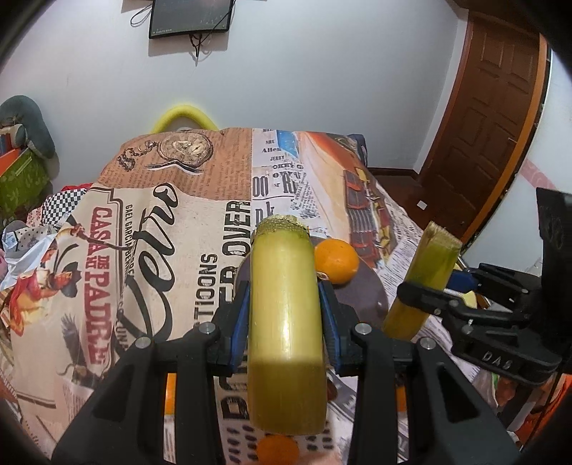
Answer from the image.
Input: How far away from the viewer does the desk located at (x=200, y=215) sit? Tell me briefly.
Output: 13.1 inches.
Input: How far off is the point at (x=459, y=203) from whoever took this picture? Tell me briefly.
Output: Maybe 59.3 inches.
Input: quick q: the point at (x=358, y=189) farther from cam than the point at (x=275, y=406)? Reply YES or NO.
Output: YES.
